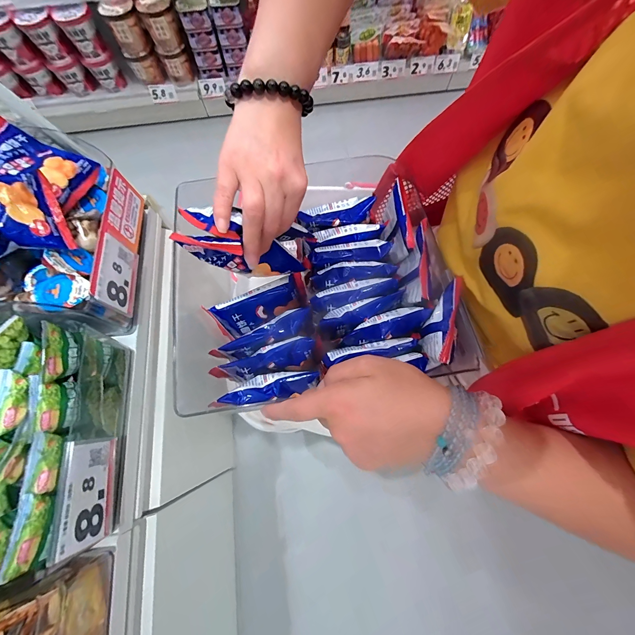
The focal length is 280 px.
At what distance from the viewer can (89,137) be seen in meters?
1.095

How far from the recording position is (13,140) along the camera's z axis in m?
0.329

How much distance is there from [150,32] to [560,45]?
4.201 feet

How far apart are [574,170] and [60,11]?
1.397 m

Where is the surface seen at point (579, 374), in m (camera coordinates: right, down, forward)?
(0.158, 0.034, 0.172)

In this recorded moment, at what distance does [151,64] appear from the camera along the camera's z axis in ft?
3.236

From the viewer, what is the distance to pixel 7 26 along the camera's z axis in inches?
33.59

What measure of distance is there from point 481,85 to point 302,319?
9.30 inches

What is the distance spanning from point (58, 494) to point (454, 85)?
1.567 metres

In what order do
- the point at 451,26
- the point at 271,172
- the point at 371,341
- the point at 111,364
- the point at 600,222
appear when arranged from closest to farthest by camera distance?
the point at 600,222
the point at 271,172
the point at 371,341
the point at 111,364
the point at 451,26

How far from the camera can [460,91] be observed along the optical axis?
3.697 feet

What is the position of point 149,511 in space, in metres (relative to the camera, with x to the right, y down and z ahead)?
(-0.233, 0.268, 0.394)

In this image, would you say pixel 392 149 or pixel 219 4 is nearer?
pixel 219 4

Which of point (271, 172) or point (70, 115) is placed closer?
point (271, 172)

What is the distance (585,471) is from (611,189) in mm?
167

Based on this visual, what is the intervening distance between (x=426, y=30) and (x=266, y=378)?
51.59 inches

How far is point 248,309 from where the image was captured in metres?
0.318

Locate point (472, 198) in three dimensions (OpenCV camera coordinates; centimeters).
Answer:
(14.9, -11.4, 27.3)

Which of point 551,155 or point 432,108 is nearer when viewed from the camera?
point 551,155

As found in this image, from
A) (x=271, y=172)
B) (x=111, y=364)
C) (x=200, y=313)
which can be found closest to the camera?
(x=271, y=172)

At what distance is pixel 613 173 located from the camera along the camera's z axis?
0.469 ft

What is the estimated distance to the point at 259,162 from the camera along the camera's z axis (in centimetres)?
21.9

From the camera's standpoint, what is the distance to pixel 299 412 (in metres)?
0.212
